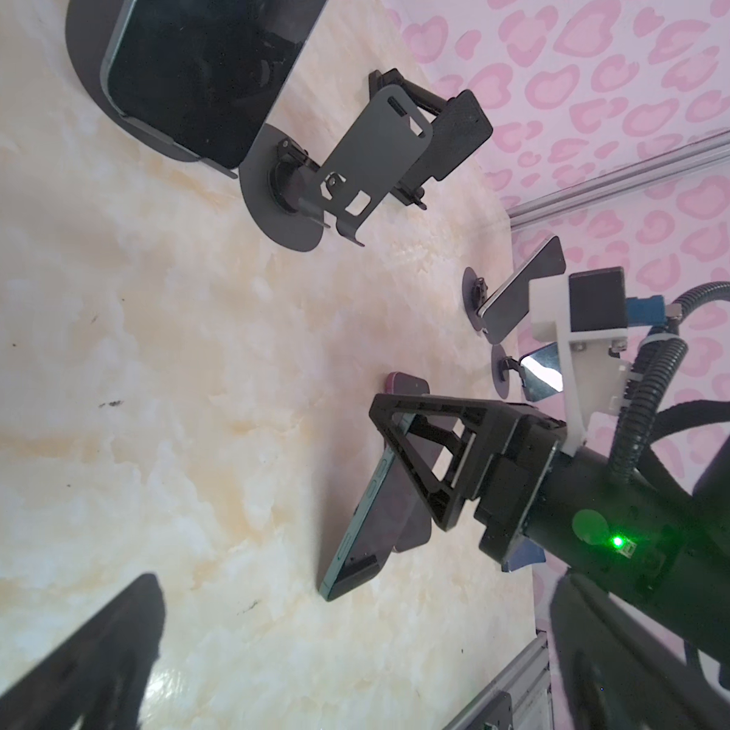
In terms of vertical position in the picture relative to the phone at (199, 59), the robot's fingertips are further down.
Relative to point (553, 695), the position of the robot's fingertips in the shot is higher.
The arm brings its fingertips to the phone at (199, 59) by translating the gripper 7 centimetres left, 12 centimetres up and 15 centimetres forward.
